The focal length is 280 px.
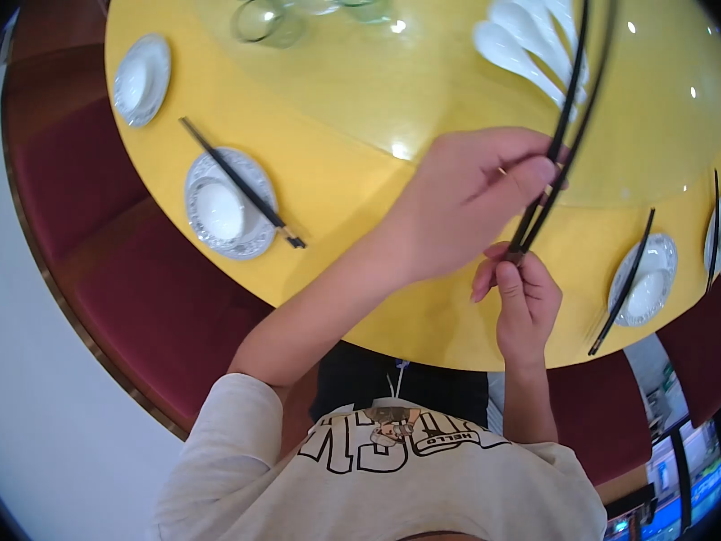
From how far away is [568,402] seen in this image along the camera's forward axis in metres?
0.460

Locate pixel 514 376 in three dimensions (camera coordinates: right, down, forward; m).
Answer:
(0.157, 0.109, 0.237)

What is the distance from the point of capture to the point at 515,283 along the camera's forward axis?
0.203 metres

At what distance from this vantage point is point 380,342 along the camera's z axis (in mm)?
458

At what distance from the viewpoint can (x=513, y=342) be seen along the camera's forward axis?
0.216 meters

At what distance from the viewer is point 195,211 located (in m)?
0.352

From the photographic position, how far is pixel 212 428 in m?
0.189

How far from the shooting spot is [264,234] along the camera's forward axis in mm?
380

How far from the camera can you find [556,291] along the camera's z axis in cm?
19.3

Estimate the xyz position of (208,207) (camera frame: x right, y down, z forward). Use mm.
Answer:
(-219, -90, 350)

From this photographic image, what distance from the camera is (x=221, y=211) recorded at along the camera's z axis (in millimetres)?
353
